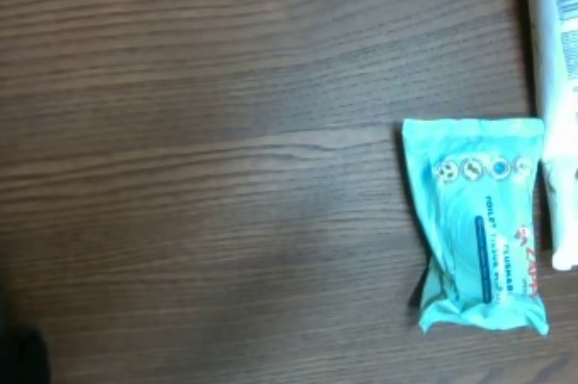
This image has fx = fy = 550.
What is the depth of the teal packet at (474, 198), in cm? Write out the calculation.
True size ≈ 12.1 cm
Edge pixels: (473, 119), (478, 326)
Apparent size = √((478 - 473)² + (326 - 119)²) = 207 px
Distance = focal length · true size / apparent size = 550 · 12.1 / 207 = 32.1 cm
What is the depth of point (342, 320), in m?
0.34
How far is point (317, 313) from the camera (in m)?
0.33
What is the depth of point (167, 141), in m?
0.33
